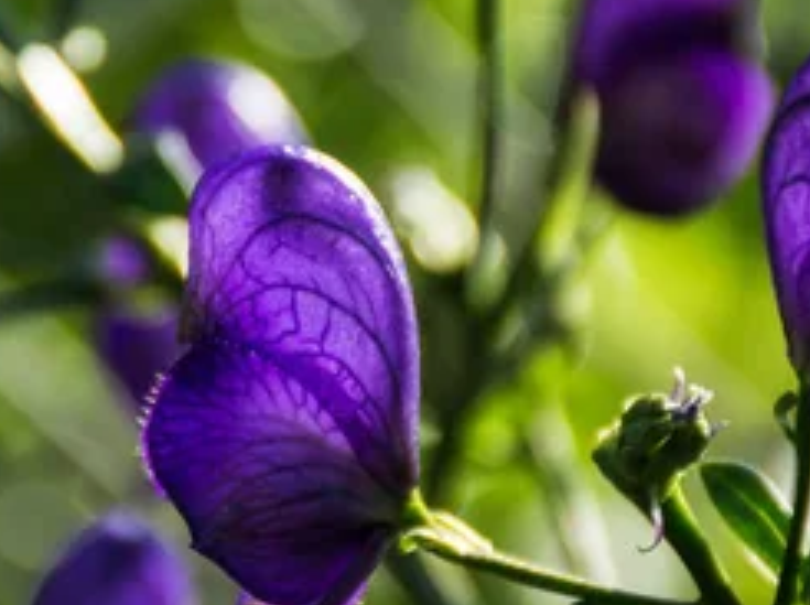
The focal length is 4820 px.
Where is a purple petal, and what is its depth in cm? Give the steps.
Position in the image: (309, 305)
Edge pixels: (243, 157), (398, 504)
Apparent size = √((398 − 243)² + (504 − 157)²) = 380 px
Actual size ≈ 2.5 cm
Depth = focal length × actual size / apparent size = 4820 × 2.5 / 380 = 31.7 cm
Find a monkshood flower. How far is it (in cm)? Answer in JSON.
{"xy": [289, 395], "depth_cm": 32.0}
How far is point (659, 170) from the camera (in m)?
0.411
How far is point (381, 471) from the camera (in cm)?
31.9
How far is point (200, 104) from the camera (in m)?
0.420
